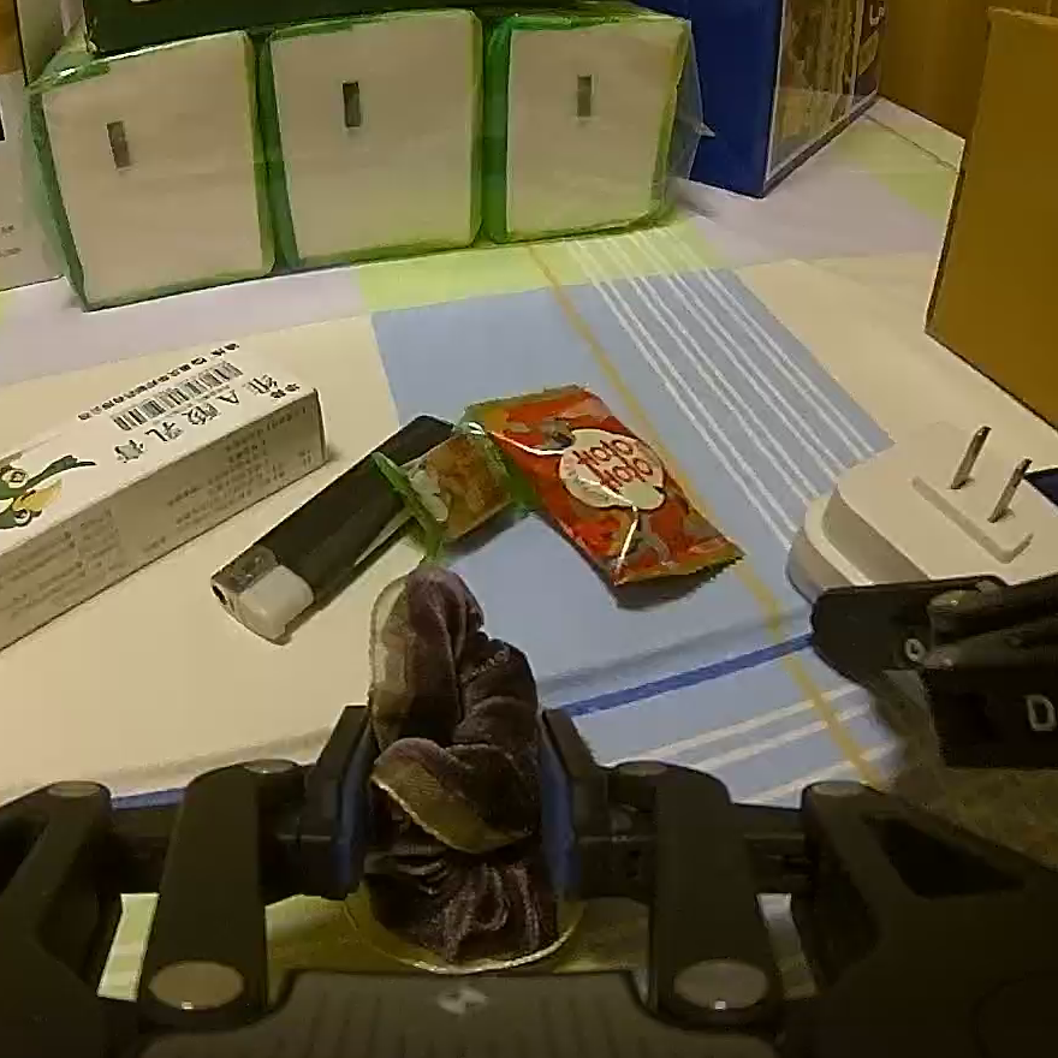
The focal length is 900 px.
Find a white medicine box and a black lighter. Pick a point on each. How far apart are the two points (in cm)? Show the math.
White medicine box: at (89, 530), depth ~ 20.1 cm
Black lighter: at (324, 548), depth ~ 21.1 cm
Difference in the image plane ~ 5.6 cm
Depth difference = 21.1 - 20.1 = 1.0 cm
Total distance = sqrt(difference in the image plane**2 + depth difference**2) = sqrt(5.6**2 + 1.0**2) = 5.7 cm
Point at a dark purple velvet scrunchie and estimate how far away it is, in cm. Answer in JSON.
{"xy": [456, 711], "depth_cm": 14.6}
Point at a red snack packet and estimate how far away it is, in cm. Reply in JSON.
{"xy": [612, 500], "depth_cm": 21.1}
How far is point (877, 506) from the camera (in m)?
0.19
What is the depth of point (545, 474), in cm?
21.7
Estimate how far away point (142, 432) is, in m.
0.22
